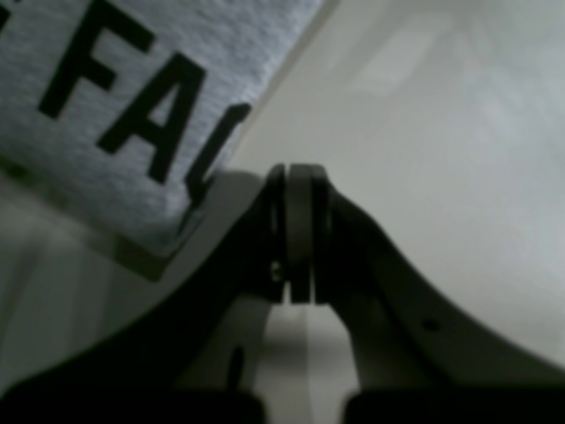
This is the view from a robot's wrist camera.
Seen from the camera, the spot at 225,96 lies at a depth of 109 millimetres.
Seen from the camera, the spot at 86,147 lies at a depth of 112 millimetres.
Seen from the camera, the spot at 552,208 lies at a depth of 122 millimetres.
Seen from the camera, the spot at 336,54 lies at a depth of 134 millimetres.
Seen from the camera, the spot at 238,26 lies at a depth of 104 millimetres.
